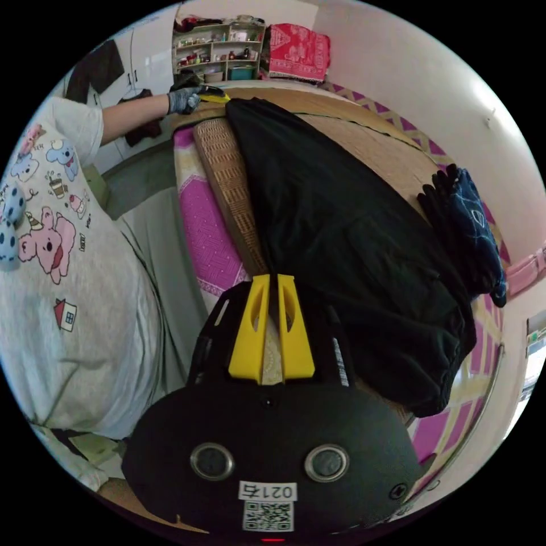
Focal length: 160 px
[request] Between the pink patterned mattress at (208, 227) and the spot at pixel (242, 228), how far is it, in metres? Reply in plain English.
[reply] approx 0.058m
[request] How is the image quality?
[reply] Fairly clear and well lit, with fisheye distortion
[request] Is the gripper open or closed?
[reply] Nearly closed, with a narrow gap
[request] I need to know: is the spot at pixel (226, 270) nearer the camera than the spot at pixel (150, 305) is? Write 1 for yes and 0 for no.
[reply] 1
[request] Is it more than 0.1m from the camera to the pink patterned mattress at (208, 227)? Write 1 for yes and 0 for no.
[reply] 1
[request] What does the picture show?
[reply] A fisheye view of a yellow-jawed gripper over a bed with a black garment laid out on it, folded dark clothes nearby, and a person in a light cartoon-print shirt at the left.
[request] How much distance separates the camera from the spot at pixel (242, 228), in metres? Reply in plain English.
[reply] About 0.240m from the camera.
